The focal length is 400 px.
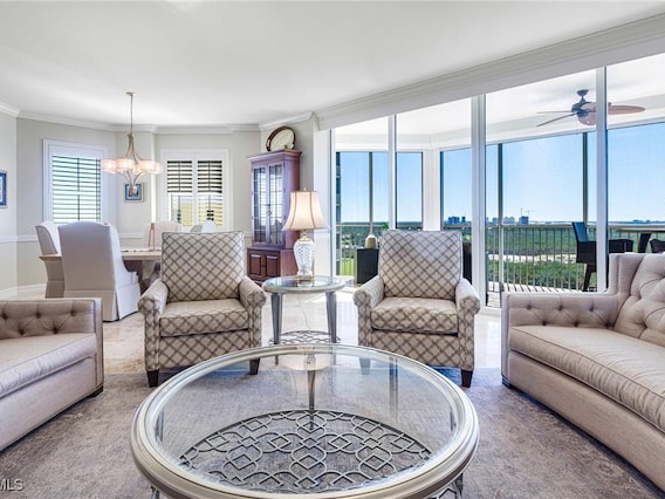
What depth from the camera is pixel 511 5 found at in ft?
9.95

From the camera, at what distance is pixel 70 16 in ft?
10.0

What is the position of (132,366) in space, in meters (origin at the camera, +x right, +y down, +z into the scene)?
(-1.44, 0.84, 2.86)

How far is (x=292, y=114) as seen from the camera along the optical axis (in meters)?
6.10

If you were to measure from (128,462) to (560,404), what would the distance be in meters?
2.03

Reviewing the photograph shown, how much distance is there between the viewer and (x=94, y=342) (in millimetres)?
2248

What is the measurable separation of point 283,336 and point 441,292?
4.50 feet

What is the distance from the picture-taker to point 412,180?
5.72 meters

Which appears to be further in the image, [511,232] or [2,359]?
[511,232]

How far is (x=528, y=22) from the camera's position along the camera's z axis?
332 centimetres

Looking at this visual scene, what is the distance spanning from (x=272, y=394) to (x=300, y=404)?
0.69ft

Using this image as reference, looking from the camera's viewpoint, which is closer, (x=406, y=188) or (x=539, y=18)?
(x=539, y=18)

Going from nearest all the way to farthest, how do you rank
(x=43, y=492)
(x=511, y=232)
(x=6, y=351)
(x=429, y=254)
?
1. (x=43, y=492)
2. (x=6, y=351)
3. (x=429, y=254)
4. (x=511, y=232)

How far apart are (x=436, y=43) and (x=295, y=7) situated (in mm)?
1383

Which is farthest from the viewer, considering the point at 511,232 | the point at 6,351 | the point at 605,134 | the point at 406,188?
the point at 406,188

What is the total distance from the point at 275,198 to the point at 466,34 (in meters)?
3.54

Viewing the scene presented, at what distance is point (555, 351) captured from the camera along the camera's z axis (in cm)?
206

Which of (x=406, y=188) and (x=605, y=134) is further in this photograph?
(x=406, y=188)

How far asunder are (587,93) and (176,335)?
4.31 metres

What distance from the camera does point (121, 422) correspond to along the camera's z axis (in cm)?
204

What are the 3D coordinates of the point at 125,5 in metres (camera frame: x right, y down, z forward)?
(-1.52, -1.79, 2.92)

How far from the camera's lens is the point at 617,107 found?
3.87 m

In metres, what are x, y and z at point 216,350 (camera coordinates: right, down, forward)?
(-0.75, 0.65, 2.57)
